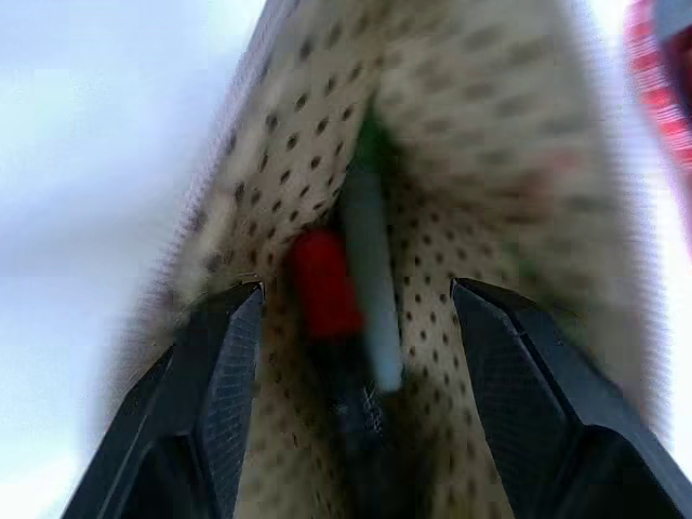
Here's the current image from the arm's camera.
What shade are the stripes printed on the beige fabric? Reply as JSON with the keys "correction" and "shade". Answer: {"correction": "The beige fabric has dots, not stripes.", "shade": "dark"}
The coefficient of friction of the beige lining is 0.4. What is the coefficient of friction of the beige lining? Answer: The coefficient of friction of the beige lining is 0.4.
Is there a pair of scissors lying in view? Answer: No, there are no scissors in view.
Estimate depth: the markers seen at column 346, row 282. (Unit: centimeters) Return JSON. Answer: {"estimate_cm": 15.4}
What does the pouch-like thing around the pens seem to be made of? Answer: It seems to be made of fabric.
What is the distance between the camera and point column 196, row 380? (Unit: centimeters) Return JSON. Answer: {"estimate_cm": 6.4}
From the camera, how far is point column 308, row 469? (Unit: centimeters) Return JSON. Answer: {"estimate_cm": 14.1}
